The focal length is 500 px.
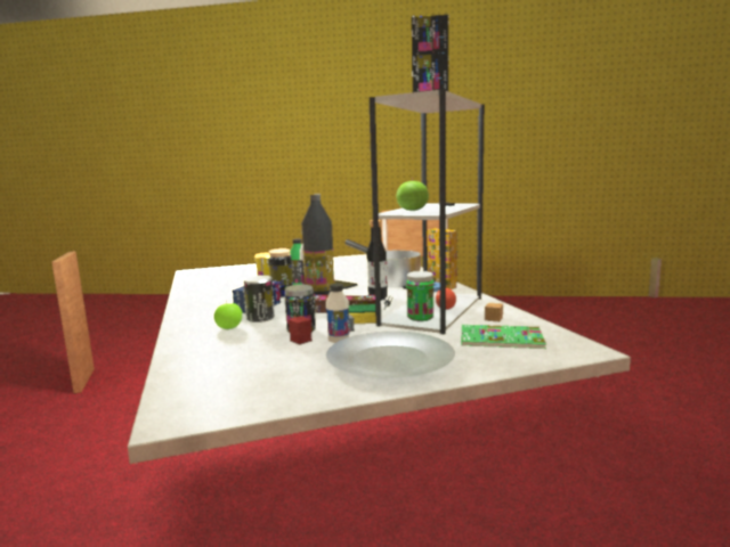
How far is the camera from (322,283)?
4.671 ft

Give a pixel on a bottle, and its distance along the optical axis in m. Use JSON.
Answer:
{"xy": [338, 313], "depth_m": 1.101}

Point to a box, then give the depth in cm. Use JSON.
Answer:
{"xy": [449, 255], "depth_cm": 152.8}

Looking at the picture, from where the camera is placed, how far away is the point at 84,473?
193.3cm

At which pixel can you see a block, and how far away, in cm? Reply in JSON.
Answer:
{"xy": [300, 331], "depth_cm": 110.5}

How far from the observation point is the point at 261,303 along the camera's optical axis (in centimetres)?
127.5

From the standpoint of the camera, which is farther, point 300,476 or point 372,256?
point 300,476

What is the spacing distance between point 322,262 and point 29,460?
1.602 m

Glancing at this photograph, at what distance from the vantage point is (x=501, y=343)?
3.459 feet

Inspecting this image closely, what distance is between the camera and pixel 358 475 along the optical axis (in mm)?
1858

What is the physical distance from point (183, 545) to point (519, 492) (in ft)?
3.660

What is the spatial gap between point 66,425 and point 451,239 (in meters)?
1.994

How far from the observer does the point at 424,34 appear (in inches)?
45.91

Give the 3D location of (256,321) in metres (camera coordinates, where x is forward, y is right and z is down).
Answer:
(1.284, -0.280, 0.125)

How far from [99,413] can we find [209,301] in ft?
4.444

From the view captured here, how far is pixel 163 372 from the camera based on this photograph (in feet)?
3.234

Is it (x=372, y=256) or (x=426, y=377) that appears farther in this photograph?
(x=372, y=256)

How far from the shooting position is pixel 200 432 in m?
0.751

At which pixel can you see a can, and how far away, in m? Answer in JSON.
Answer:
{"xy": [259, 299], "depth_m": 1.271}

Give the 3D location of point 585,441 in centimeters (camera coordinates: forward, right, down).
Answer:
(203.2, 89.8, 68.4)

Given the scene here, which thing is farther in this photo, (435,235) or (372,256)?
(435,235)
